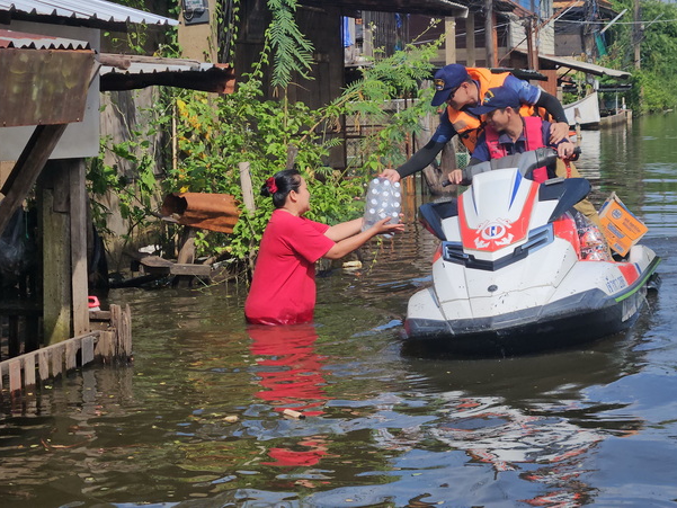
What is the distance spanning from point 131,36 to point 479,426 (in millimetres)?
8420

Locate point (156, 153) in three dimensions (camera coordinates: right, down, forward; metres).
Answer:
(-2.17, -1.19, 13.98)

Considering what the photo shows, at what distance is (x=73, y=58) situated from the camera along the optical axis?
19.5 feet

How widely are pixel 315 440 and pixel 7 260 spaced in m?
5.32

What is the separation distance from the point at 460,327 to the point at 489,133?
83.2 inches

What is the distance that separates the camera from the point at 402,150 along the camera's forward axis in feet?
69.9

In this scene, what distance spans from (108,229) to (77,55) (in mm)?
6979

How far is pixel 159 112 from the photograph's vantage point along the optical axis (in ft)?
43.4

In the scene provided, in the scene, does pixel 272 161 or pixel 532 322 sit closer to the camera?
pixel 532 322

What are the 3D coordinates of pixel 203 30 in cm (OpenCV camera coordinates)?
(-160, -265, 1397)

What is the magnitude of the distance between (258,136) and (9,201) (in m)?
6.87

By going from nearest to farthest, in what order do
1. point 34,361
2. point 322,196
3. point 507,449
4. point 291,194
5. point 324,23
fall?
point 507,449, point 34,361, point 291,194, point 322,196, point 324,23

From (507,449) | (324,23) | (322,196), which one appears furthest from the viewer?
(324,23)

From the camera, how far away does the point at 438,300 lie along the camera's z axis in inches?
317

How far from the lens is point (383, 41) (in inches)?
1229

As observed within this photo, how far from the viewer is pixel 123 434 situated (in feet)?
21.6

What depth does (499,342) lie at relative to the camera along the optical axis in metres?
7.76

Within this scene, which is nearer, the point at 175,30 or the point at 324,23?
the point at 175,30

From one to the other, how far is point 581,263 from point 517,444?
2478 mm

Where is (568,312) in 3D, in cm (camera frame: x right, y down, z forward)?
(150, 38, 766)

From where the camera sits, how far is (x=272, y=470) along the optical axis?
578 cm

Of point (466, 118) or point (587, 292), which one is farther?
point (466, 118)

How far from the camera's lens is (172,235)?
43.2ft
